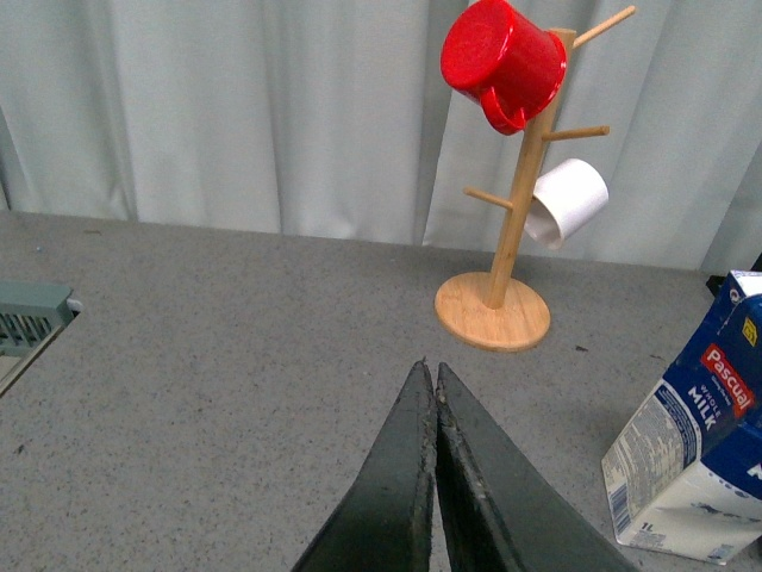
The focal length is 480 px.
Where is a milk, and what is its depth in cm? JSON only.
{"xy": [697, 442], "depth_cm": 28.5}
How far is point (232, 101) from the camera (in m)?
0.55
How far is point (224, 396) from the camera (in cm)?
42.2
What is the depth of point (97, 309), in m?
0.51
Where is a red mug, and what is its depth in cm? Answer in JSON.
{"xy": [500, 61], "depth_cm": 32.7}
